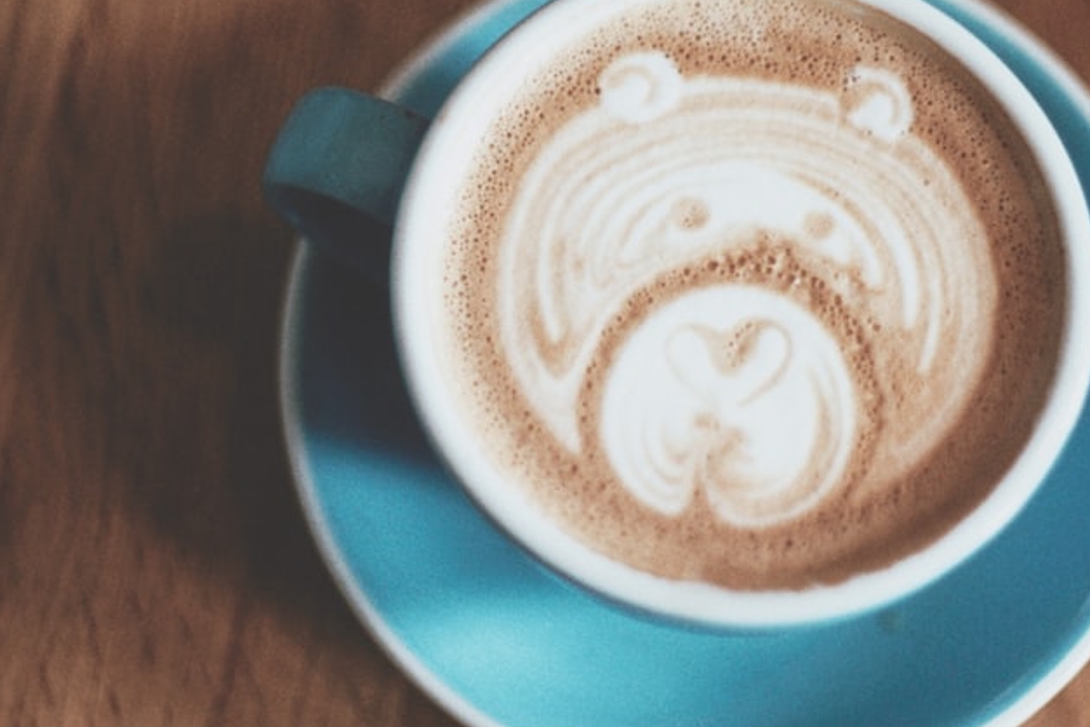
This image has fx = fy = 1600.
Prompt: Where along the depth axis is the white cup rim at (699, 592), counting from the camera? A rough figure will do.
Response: About 9 inches

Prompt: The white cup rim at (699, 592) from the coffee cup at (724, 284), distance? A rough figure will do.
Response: About 2 inches

